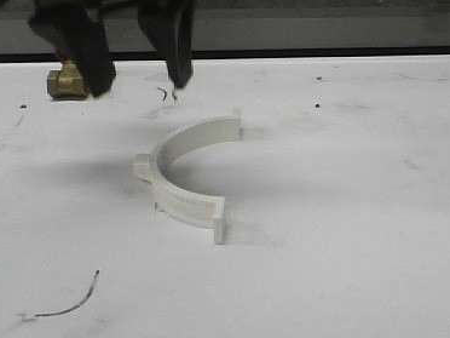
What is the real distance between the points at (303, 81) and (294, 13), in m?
0.088
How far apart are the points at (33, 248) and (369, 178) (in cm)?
23.0
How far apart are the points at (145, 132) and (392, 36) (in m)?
0.301
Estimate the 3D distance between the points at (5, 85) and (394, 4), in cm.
40.9
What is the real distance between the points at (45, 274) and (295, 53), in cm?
38.8
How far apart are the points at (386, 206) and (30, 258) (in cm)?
22.8
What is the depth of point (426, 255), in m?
0.359
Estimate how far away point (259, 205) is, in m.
0.409
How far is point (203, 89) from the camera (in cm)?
58.8
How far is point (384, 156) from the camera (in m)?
0.463
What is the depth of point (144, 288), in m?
0.335
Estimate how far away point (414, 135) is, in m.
0.494
